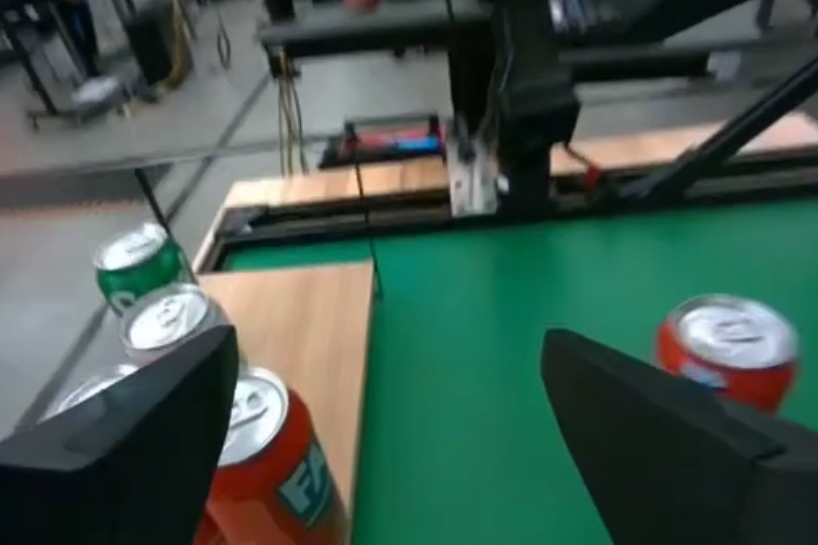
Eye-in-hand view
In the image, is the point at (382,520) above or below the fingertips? In the image, the point at (382,520) is below the fingertips.
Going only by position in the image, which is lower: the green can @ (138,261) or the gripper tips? The gripper tips are lower in the image.
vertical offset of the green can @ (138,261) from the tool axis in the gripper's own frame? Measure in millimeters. Move 72 millimeters down.
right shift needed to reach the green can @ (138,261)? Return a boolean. False
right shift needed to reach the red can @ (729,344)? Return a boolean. True
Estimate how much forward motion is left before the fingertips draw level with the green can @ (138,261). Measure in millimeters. Looks like 245 millimeters.
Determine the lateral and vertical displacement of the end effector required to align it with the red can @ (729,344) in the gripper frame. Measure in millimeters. It's 192 millimeters right and 80 millimeters down.
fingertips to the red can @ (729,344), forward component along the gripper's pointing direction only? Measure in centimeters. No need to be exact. 14 centimeters forward.
